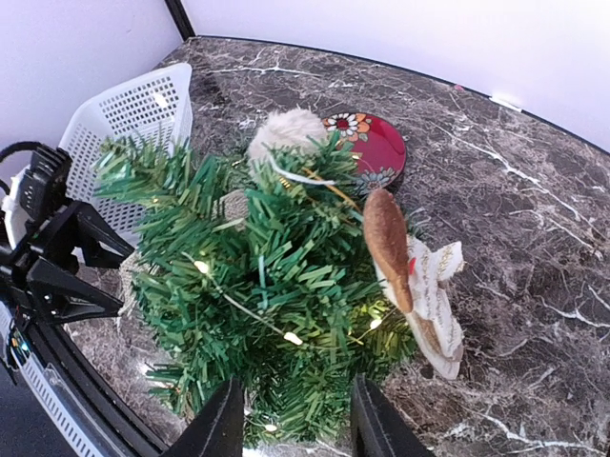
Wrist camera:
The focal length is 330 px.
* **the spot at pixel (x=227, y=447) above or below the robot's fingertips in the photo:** Below.
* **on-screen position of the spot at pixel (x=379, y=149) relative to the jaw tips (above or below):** Above.
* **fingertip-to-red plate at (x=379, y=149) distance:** 41.2 centimetres.
